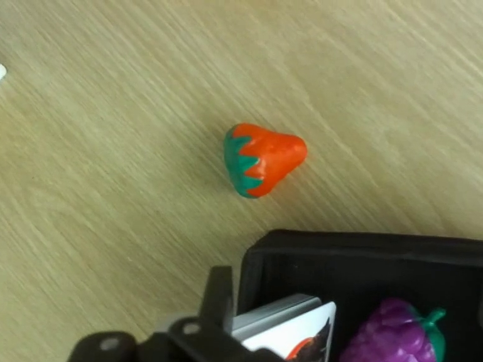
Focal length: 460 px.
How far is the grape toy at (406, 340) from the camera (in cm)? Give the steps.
Physical size ≈ 5.5 cm
Edges: (350, 340), (445, 340)
Size in pixels = 445 − 350 = 95 px
Depth = focal length × physical size ÷ size in pixels = 460 × 5.5 ÷ 95 = 26.6 cm
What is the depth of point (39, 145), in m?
0.329
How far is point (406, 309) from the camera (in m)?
0.269
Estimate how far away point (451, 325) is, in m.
0.294
